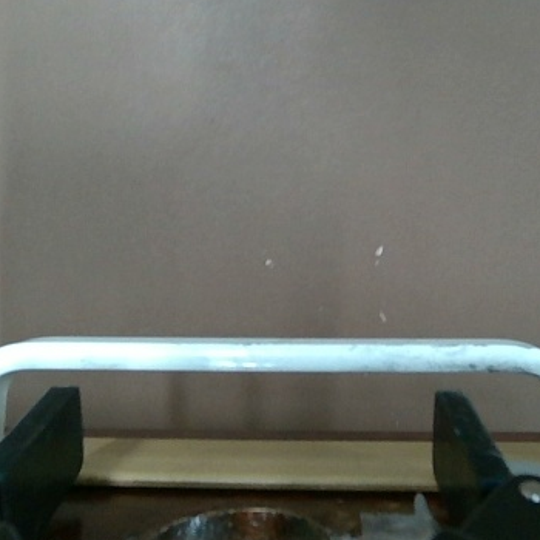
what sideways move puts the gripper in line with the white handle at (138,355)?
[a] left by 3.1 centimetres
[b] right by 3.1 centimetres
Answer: [a]
